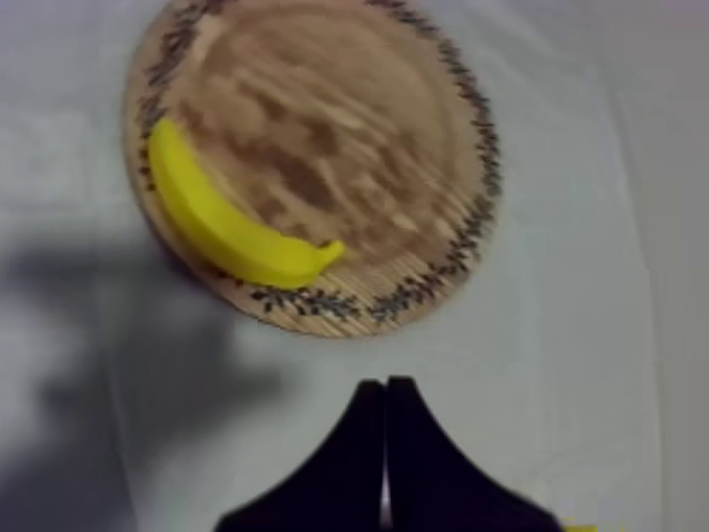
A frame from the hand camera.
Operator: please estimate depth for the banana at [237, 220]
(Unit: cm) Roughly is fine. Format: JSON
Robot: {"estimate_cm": 31}
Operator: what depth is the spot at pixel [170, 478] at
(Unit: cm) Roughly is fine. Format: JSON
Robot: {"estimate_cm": 31}
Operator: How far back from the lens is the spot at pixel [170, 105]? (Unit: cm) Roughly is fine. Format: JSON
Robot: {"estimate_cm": 34}
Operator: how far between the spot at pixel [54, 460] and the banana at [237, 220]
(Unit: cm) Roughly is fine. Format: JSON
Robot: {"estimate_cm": 18}
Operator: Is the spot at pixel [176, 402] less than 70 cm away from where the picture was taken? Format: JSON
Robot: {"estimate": true}
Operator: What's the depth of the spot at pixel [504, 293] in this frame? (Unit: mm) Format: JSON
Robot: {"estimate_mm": 443}
